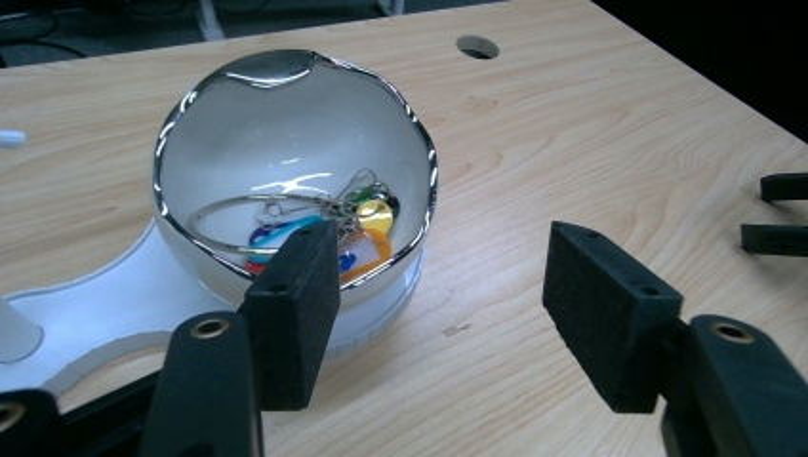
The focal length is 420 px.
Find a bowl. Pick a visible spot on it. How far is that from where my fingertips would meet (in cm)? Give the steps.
Where the fingertips would meet: pixel (439, 256), depth ≈ 11.4 cm
Bowl: pixel (296, 147), depth ≈ 24.2 cm
Forward = object depth − fingertip depth = 24.2 − 11.4 = 12.8 cm
Right of the fingertips ≈ -7.3 cm
Down from the fingertips ≈ -5.5 cm
Straight-line distance = √(forward² + right² + down²) = √(12.8² + (-7.3)² + (-5.5)²) = 15.7 cm
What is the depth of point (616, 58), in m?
0.494
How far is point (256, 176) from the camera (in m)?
0.241
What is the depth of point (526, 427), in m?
0.224
